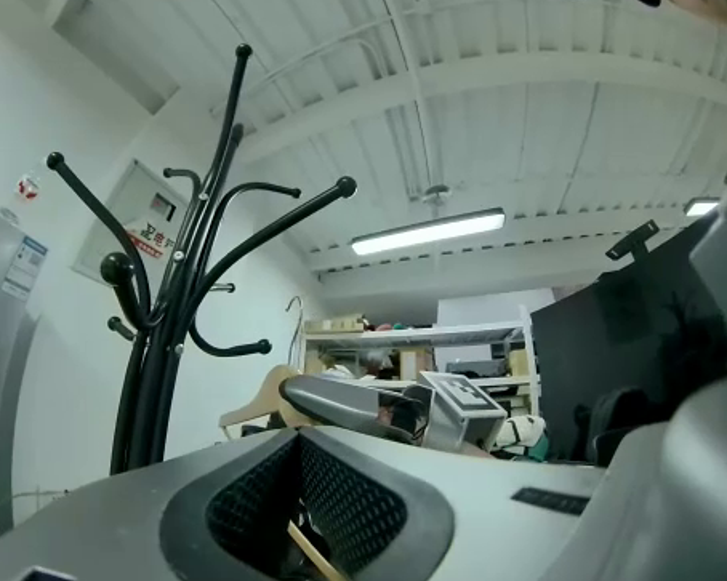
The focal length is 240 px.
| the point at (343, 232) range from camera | 2.61 metres |
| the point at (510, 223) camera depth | 2.45 metres |
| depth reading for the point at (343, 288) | 3.16 metres |
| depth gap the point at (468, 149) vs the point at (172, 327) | 1.50 metres |
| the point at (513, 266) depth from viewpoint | 2.71 metres |
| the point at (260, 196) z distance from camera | 1.65 metres |
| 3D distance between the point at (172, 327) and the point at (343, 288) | 2.97 metres |
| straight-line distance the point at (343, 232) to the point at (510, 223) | 1.77 metres |
